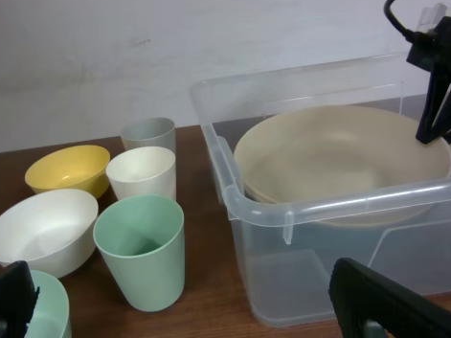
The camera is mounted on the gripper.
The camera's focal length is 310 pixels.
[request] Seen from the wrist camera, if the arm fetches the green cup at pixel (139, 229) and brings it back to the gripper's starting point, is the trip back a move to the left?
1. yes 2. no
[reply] 2
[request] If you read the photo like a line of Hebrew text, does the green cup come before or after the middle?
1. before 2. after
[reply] 2
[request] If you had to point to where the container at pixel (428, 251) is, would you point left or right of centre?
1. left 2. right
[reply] 2
